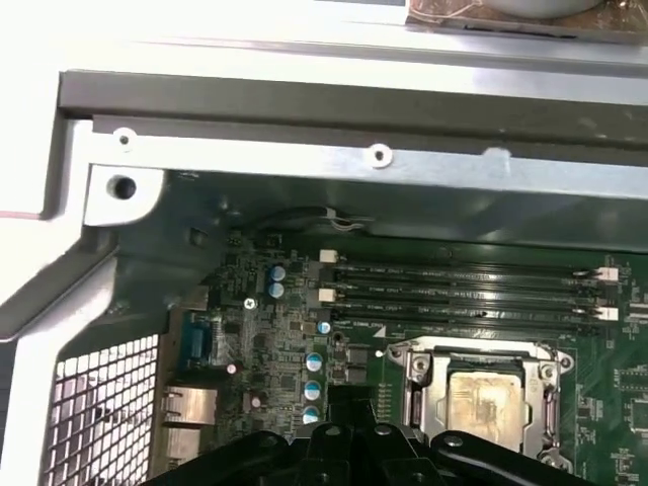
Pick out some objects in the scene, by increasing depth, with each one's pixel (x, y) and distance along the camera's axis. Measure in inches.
- silver CPU socket: [506, 394], 8.3 in
- green motherboard: [530, 348], 8.6 in
- black RAM slot: [342, 272], 8.7 in
- black RAM slot: [347, 308], 8.7 in
- black RAM slot: [363, 290], 8.7 in
- black RAM slot: [380, 304], 8.7 in

